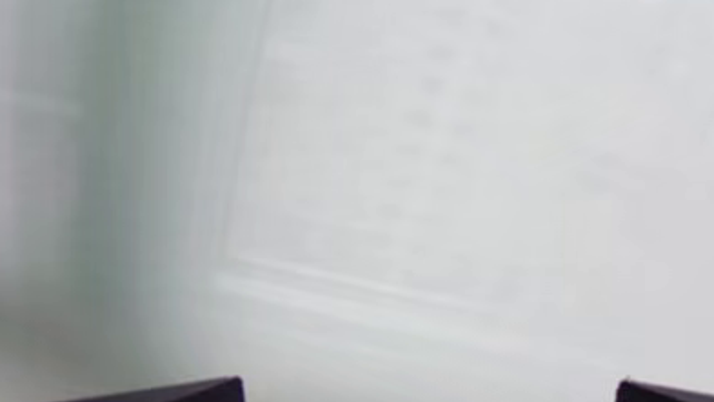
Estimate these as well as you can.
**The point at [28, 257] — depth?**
526 mm

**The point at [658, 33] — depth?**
417 mm

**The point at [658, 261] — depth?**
507 mm

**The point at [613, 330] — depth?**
541 mm

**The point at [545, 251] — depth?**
508 mm

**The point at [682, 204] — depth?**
480 mm

